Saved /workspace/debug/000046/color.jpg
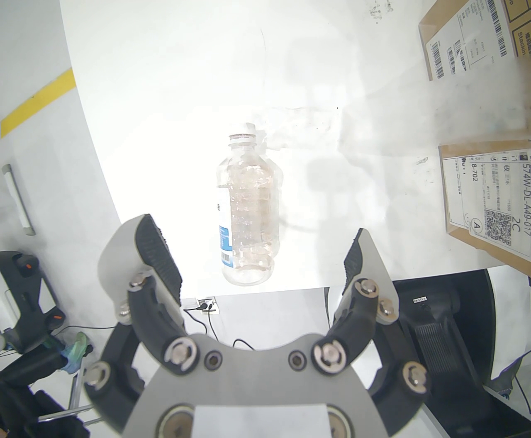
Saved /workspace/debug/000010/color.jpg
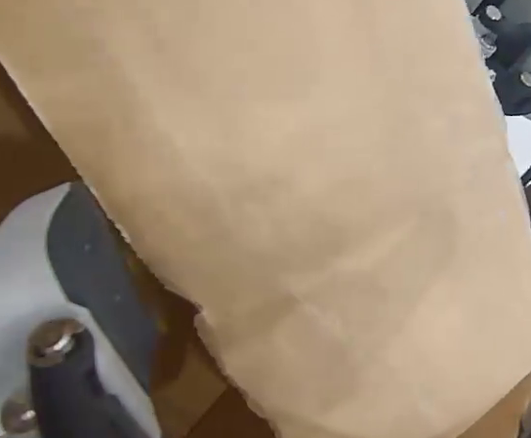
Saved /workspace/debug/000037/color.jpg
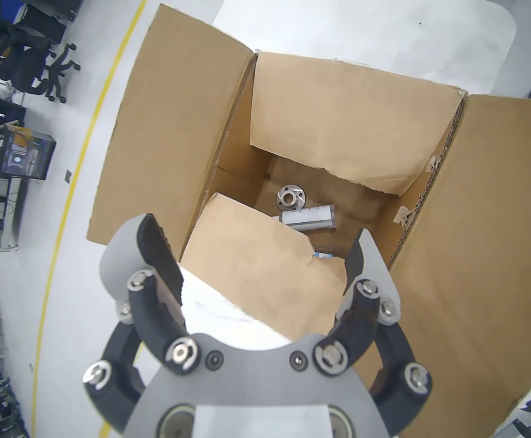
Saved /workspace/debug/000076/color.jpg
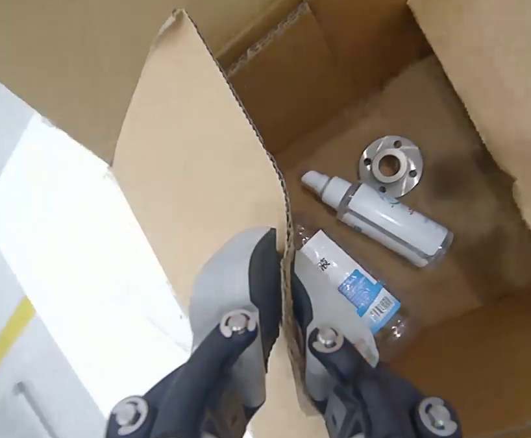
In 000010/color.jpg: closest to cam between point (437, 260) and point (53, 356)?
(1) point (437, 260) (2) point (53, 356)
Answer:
2
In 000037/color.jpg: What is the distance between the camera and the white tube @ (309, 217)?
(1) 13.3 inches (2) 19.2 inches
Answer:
1
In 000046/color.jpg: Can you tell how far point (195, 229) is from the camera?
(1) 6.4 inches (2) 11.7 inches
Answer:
2
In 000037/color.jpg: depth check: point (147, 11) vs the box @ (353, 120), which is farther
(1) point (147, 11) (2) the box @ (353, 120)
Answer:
1
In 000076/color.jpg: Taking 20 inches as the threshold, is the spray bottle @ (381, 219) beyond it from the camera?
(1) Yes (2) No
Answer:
2
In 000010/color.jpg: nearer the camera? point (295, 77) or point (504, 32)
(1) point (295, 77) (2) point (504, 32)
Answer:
1
